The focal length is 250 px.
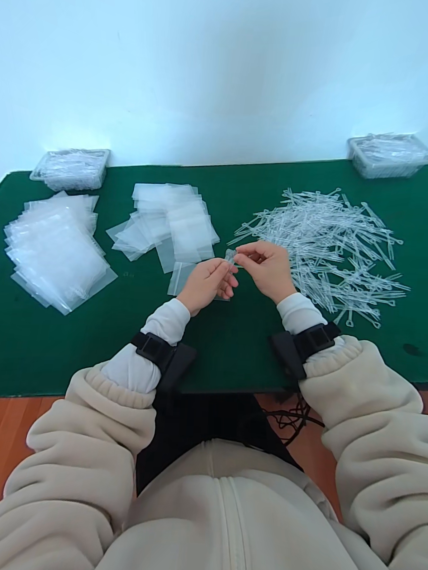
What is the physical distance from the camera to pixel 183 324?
1.297 ft

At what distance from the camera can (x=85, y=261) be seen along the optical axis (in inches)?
19.42

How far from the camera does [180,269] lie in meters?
0.508

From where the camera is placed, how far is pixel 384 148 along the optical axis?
0.612 m

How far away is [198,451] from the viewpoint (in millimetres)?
452

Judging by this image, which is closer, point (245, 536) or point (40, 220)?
point (245, 536)

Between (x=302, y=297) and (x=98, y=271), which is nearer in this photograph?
(x=302, y=297)

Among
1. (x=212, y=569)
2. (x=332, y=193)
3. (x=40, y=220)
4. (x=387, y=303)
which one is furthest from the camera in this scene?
(x=332, y=193)

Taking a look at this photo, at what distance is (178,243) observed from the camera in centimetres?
54.7

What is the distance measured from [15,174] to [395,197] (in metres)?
1.050

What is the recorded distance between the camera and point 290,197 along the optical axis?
2.032 ft

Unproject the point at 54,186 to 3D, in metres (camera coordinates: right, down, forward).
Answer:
(-0.413, -0.254, 0.643)

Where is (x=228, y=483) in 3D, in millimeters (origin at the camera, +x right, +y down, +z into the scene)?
(16, 223, 280)

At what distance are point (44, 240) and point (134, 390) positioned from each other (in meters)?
0.349

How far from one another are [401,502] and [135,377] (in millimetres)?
313

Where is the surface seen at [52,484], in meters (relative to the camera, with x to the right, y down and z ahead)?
(-0.156, 0.192, 0.239)

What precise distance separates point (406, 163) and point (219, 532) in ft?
2.529

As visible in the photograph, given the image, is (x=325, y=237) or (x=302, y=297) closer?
(x=302, y=297)

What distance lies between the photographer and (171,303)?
400 mm

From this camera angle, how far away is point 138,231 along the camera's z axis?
56.6 cm

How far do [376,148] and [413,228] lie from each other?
21.8 cm

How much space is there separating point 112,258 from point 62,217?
0.433 feet

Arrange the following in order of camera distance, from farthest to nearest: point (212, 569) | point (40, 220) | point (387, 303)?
point (40, 220) → point (387, 303) → point (212, 569)
